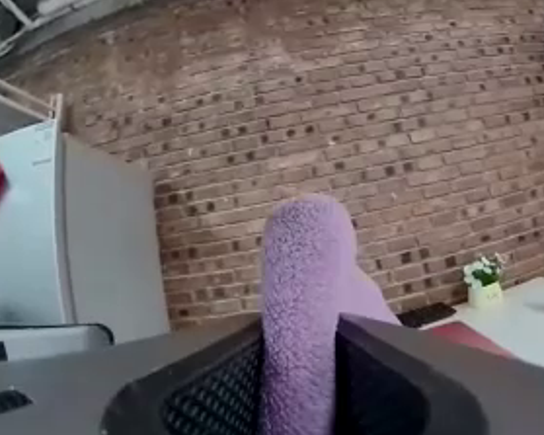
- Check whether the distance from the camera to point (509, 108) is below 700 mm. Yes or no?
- No.
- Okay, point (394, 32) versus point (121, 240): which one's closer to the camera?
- Point (121, 240).
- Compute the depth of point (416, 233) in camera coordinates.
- 1090 mm.
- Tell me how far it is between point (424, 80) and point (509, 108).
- 442 mm.
